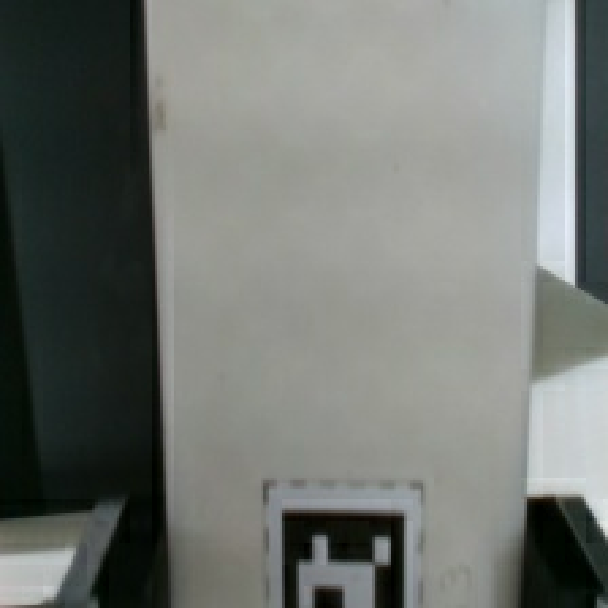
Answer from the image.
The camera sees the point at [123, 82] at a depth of 26.3 centimeters.
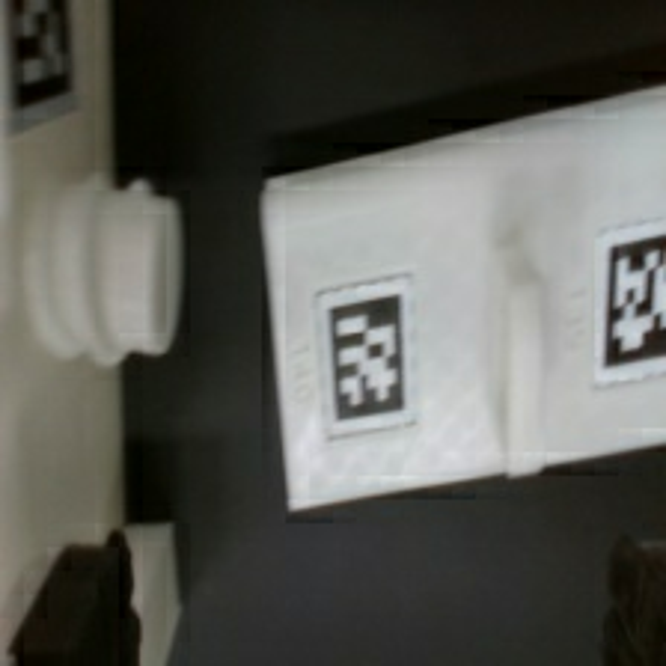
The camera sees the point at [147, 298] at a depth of 10.2 centimeters.
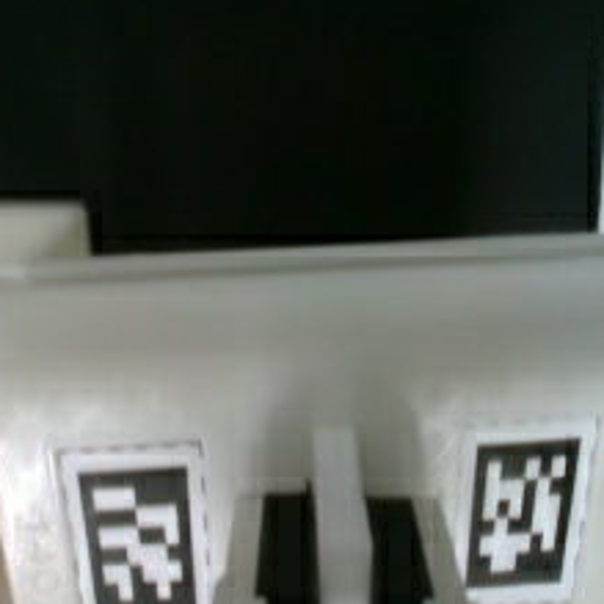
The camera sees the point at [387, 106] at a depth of 13.2 centimeters.
